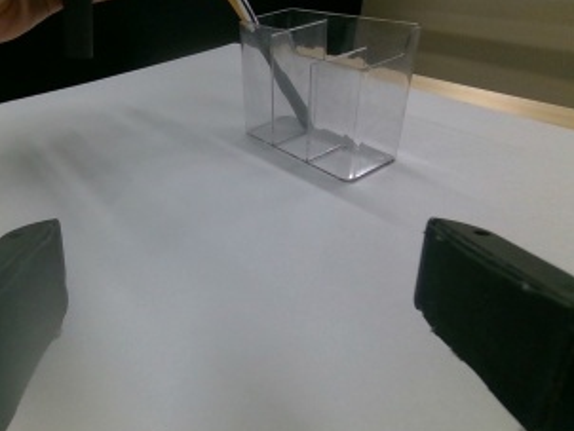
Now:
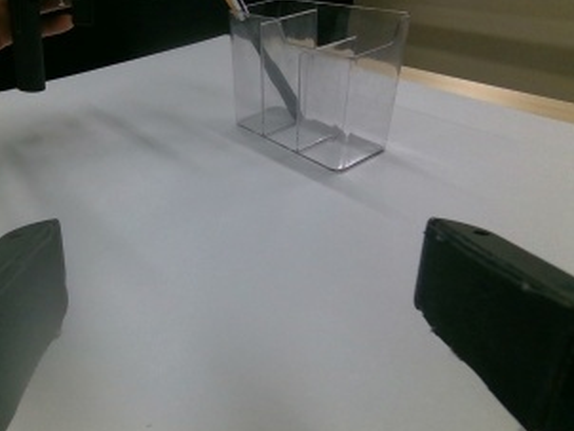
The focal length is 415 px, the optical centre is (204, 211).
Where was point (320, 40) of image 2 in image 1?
[329, 51]
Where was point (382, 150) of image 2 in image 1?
[393, 160]
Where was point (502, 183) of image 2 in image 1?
[514, 194]
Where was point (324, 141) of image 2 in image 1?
[334, 151]
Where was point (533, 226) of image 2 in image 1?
[545, 238]
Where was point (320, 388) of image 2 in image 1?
[332, 400]
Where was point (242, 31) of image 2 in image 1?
[252, 41]
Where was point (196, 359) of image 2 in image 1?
[208, 370]
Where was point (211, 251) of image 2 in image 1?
[222, 260]
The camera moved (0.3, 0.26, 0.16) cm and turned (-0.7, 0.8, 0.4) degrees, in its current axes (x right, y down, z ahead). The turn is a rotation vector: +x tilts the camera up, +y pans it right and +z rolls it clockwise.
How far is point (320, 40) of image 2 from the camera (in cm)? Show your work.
In image 1: (329, 51)
Lens distortion: small
Without the rotation = (329, 51) rotated by (0.7, -0.8, -0.4) degrees = (322, 45)
Parallax in y = 45 - 40 = 5 px, too small to triangulate
Depth by eye ~ 33.4 cm
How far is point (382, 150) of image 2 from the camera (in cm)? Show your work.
In image 1: (393, 160)
Lens distortion: small
Without the rotation = (393, 160) rotated by (0.7, -0.8, -0.4) degrees = (386, 154)
Parallax in x = 386 - 382 = 4 px, too small to triangulate
Depth by eye ~ 32.0 cm
